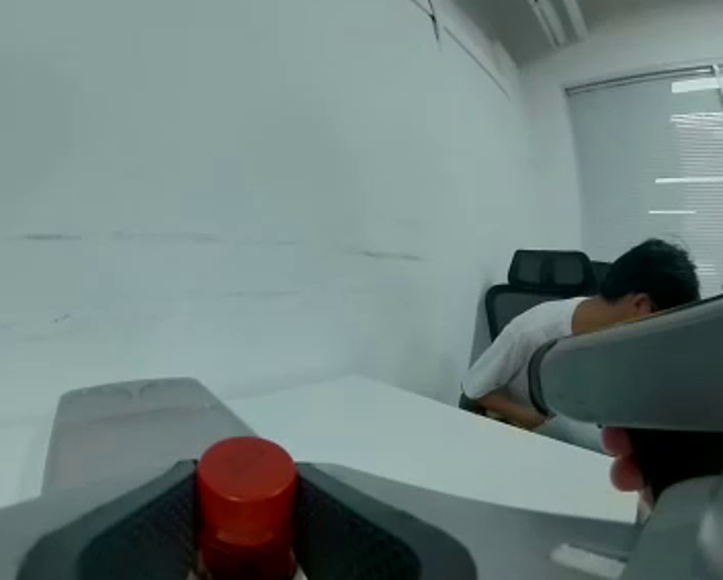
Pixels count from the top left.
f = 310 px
Measured from the camera, the farther of the grey lid at (125, 423) and the spot at pixel (220, 285) is the spot at pixel (220, 285).
From the viewpoint of this photo, the bottle at (246, 558) is 2.8 inches away.
The depth of the spot at pixel (140, 126) is 16.0 inches.
The distance between the lens and the spot at pixel (173, 126) is 17.8 inches.
Of the spot at pixel (46, 316) and the spot at pixel (105, 128), the one farther from the camera is the spot at pixel (105, 128).
Comparing how far the spot at pixel (99, 404) and the spot at pixel (414, 230) are from the camera, the farther is the spot at pixel (414, 230).
The bottle at (246, 558) and the grey lid at (125, 423) sit about 10.4 inches from each other.
